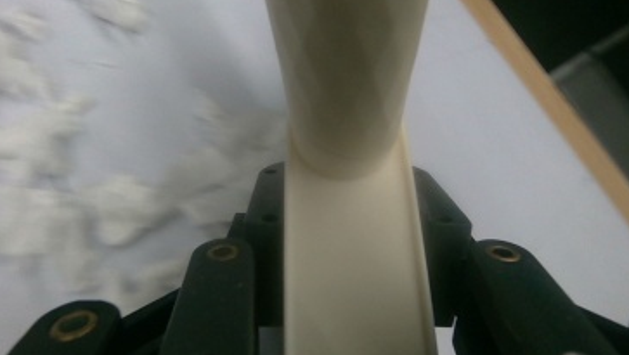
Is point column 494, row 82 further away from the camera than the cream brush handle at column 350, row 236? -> yes
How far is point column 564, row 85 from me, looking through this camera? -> 138.0 cm
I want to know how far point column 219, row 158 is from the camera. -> 14.1 cm
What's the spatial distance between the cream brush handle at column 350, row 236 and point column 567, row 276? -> 19.0 cm
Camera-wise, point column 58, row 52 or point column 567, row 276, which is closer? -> point column 58, row 52
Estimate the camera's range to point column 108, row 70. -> 13.6 cm
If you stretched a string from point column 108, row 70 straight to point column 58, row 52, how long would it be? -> 1.6 cm
